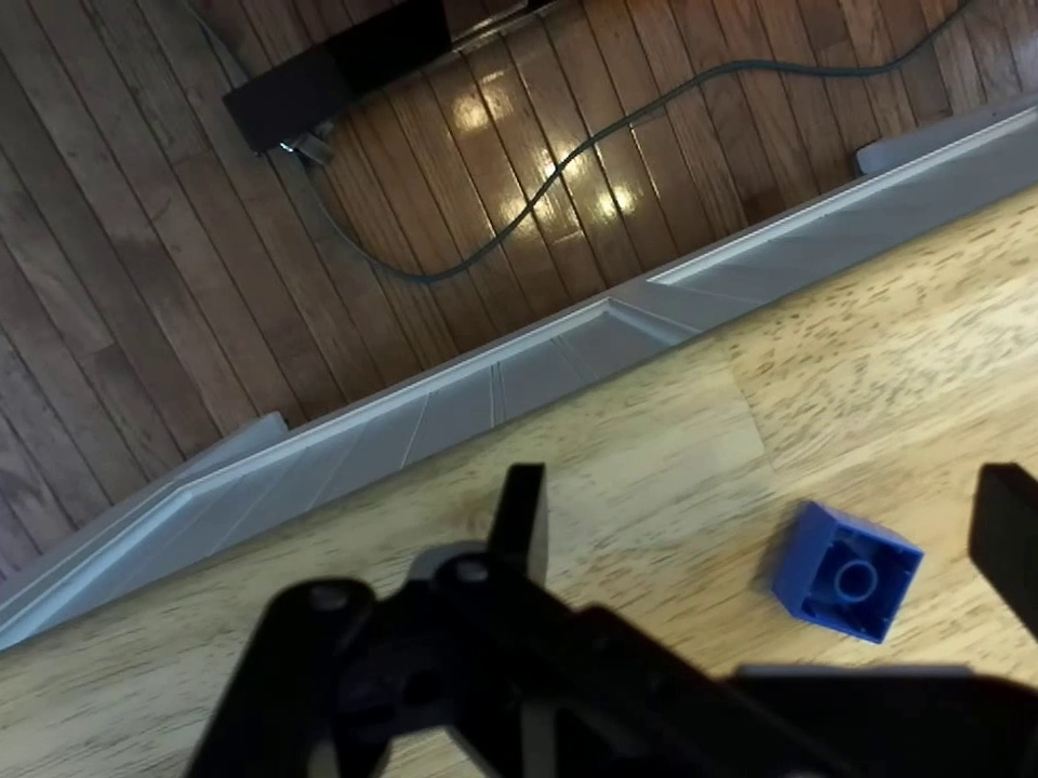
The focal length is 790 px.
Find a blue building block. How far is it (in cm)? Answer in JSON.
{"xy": [847, 571], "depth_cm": 23.9}
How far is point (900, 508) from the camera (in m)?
0.25
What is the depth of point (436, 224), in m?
1.11
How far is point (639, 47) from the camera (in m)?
1.10
